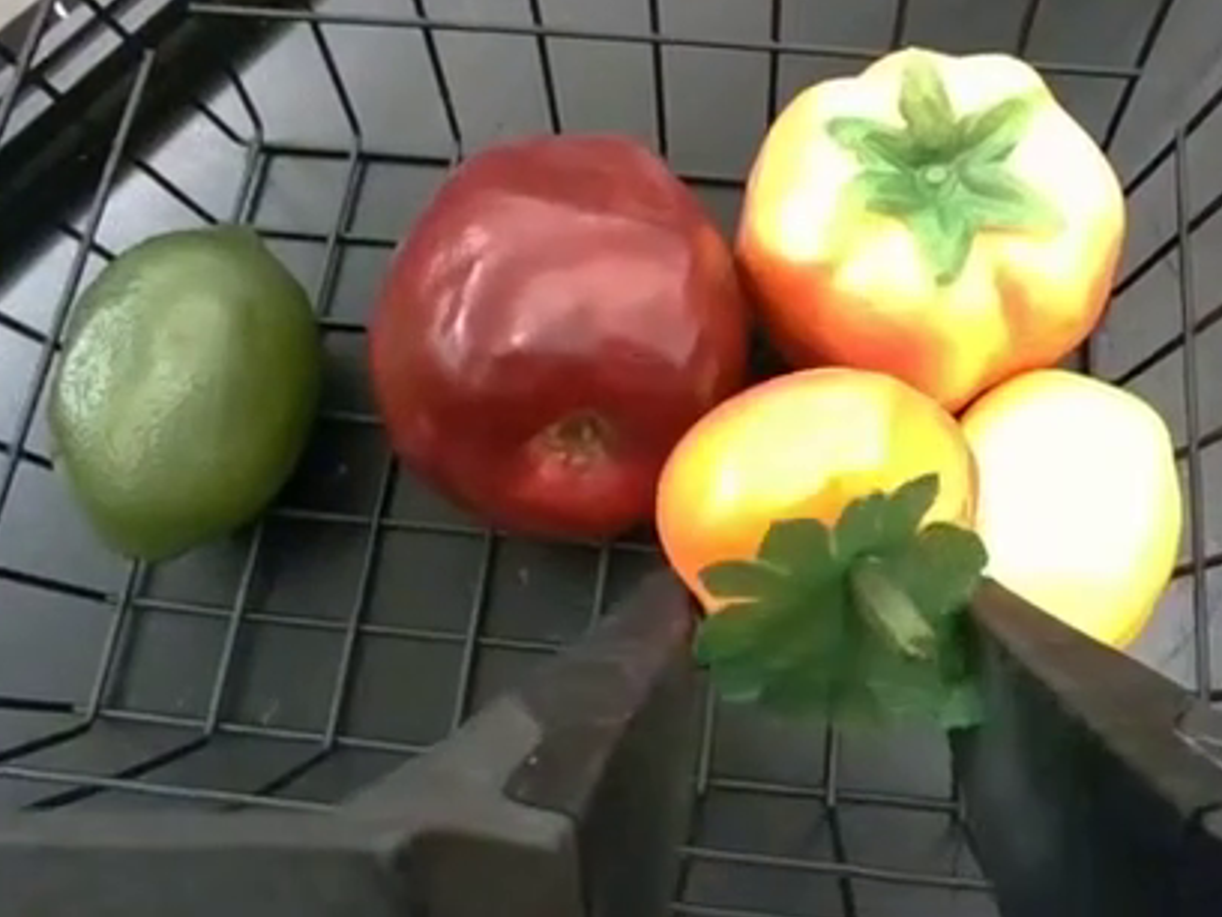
Input: A graduated filter darkens the photo progressively toward its top edge. Which of the yellow-orange pepper at (941, 181) or the green lime gets darkened more?
Output: The yellow-orange pepper
Input: From the camera's view, the yellow-orange pepper at (941, 181) is not on which side of the green lime: right or left?
Output: Left
Input: Does moving the yellow-orange pepper at (941, 181) a short way to the left in the image take it farther from the red apple?
Output: No
Input: Which way does the green lime slide in the picture if it's pulled away from the red apple, left or right?
Output: Left
Input: Counting pixel rows from the top of the image, which of the yellow-orange pepper at (941, 181) or the red apple has the higher row index?
Output: The red apple
